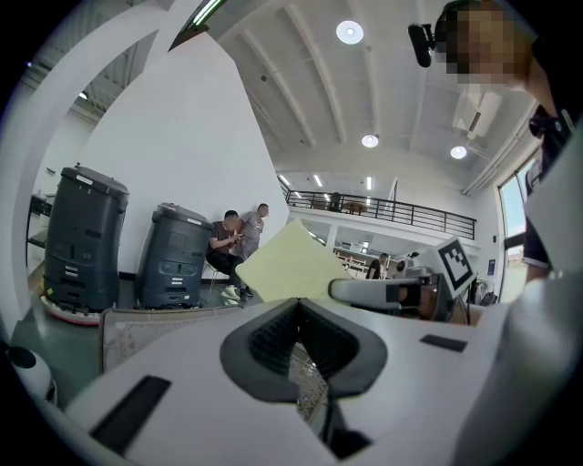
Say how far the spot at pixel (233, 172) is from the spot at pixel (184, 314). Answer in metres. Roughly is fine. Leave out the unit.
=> 2.2
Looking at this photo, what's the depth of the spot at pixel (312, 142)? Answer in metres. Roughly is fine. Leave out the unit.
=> 6.0
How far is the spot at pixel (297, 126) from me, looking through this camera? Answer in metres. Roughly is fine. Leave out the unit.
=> 5.4
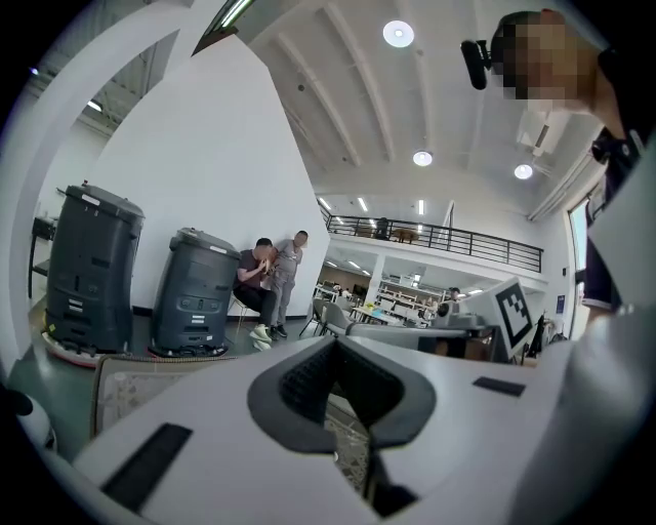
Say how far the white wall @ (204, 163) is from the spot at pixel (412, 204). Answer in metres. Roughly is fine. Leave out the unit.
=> 7.2
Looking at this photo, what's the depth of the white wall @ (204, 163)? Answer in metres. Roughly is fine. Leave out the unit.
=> 1.3
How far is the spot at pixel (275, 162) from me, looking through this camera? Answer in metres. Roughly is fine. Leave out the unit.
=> 2.1
